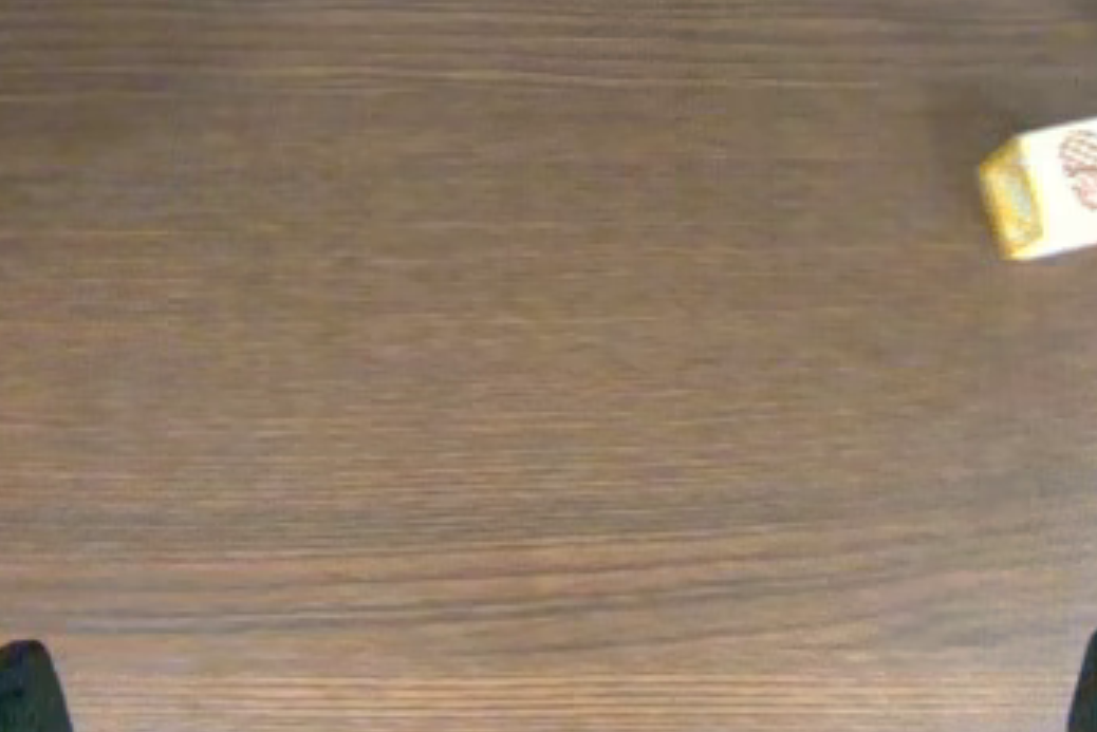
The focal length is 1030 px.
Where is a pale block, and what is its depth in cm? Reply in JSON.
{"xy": [1070, 191], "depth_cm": 28.2}
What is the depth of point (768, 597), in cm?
29.2
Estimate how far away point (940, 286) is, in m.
0.309
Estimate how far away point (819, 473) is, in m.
0.298
